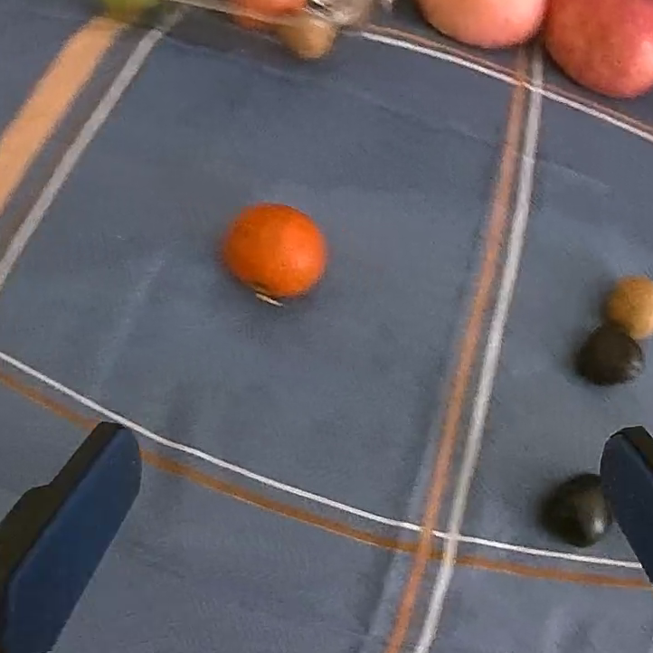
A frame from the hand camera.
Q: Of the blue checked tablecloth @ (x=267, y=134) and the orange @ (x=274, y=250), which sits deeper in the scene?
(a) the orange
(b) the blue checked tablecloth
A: (b) the blue checked tablecloth
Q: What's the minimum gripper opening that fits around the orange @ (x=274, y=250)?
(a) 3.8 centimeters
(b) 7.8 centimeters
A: (a) 3.8 centimeters
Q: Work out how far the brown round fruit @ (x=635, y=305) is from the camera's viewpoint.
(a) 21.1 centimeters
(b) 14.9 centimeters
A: (a) 21.1 centimeters
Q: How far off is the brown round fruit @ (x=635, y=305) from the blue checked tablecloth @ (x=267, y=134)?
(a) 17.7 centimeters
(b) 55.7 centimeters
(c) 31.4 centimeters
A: (a) 17.7 centimeters
